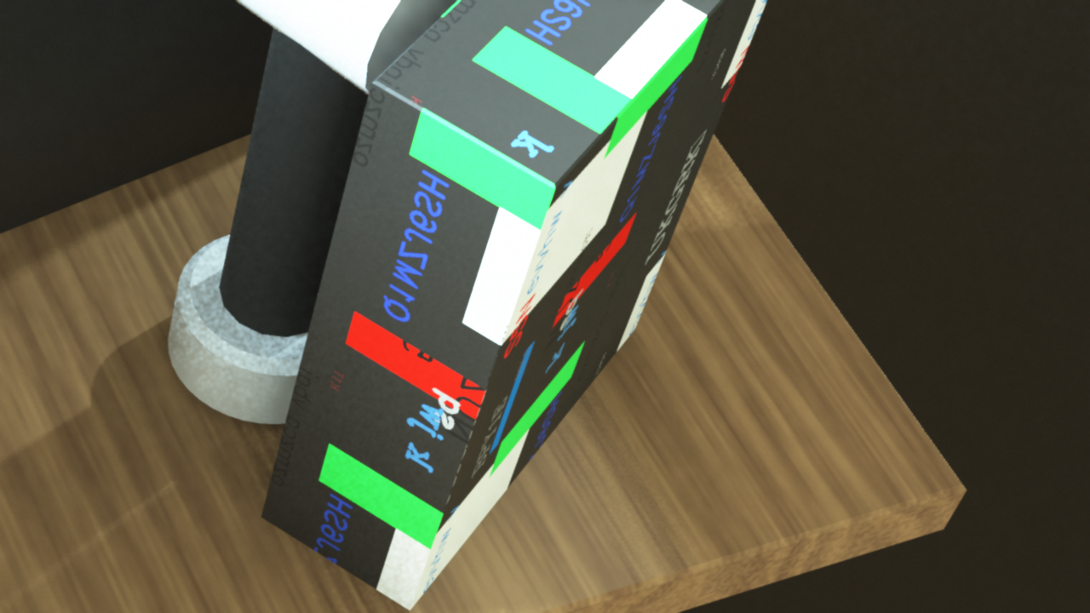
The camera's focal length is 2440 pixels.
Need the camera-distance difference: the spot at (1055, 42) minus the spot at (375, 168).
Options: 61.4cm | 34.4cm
61.4cm
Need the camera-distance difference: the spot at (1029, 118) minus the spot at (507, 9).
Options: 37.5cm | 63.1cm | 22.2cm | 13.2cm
63.1cm
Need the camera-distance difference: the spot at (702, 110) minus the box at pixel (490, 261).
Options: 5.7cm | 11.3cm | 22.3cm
11.3cm
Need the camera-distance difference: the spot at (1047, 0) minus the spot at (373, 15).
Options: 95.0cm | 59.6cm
59.6cm
